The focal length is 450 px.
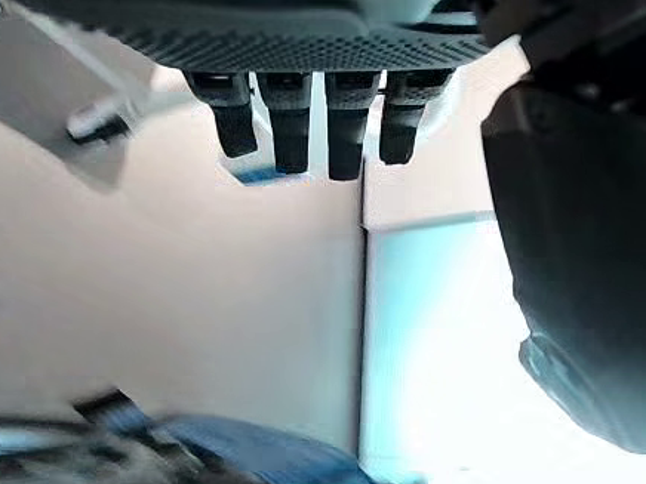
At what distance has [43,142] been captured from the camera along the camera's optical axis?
28.01 inches

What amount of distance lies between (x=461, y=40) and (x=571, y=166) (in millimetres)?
27

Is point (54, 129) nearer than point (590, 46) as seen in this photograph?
No

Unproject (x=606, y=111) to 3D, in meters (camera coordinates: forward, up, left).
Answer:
(0.056, 0.017, -0.036)

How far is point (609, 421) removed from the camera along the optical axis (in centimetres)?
7.9

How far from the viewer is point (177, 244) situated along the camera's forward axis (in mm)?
971

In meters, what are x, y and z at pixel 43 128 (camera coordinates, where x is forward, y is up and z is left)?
(0.713, 0.183, 0.446)

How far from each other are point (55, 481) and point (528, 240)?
36.0 cm

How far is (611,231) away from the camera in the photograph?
2.59 inches

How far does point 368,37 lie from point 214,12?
1.00 inches

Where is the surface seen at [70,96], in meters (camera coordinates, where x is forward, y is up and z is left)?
(0.759, 0.249, 0.431)

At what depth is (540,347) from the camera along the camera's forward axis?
90 mm

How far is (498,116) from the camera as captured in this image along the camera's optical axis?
2.90 inches

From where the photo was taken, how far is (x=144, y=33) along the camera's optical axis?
0.06 meters

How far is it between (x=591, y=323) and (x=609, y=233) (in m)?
0.02

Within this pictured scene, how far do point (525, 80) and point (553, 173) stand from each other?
1.5 cm

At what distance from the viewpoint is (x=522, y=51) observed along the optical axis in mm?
63

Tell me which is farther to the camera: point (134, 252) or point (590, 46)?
point (134, 252)

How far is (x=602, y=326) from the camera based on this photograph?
0.07 m

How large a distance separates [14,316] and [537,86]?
772 mm
